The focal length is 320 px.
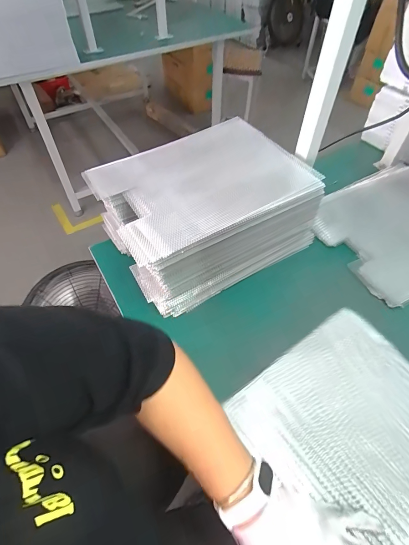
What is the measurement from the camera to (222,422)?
35.2 centimetres

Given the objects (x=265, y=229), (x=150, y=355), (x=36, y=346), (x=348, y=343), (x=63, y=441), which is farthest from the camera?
(x=265, y=229)

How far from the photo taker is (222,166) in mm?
549

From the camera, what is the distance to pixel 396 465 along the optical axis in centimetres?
40.1

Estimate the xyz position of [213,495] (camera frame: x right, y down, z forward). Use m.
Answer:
(0.009, 0.234, 0.332)

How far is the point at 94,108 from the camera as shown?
87.83 inches

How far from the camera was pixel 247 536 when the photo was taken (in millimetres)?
334

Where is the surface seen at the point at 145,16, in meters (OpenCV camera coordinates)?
(-0.289, -1.268, 1.560)

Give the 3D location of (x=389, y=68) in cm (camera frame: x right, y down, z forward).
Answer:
(43.9, -48.3, 74.8)

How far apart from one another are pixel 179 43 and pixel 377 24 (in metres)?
1.591

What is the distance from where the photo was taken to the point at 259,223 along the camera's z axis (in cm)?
50.9

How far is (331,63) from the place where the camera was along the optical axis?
48.6 cm

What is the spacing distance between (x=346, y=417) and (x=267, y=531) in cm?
18.0

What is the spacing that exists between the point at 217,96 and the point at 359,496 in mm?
1868

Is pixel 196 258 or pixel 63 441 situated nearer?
pixel 63 441

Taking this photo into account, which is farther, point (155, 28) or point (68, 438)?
point (155, 28)

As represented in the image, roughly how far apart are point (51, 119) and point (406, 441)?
8.255 ft

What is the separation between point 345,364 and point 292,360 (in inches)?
3.06

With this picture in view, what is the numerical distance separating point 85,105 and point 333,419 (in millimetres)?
2533

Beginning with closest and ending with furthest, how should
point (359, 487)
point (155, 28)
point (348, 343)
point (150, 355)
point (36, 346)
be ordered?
point (36, 346)
point (150, 355)
point (359, 487)
point (348, 343)
point (155, 28)

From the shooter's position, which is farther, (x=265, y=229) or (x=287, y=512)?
(x=265, y=229)

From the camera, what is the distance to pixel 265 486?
13.21 inches

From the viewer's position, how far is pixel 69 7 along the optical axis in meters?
1.576
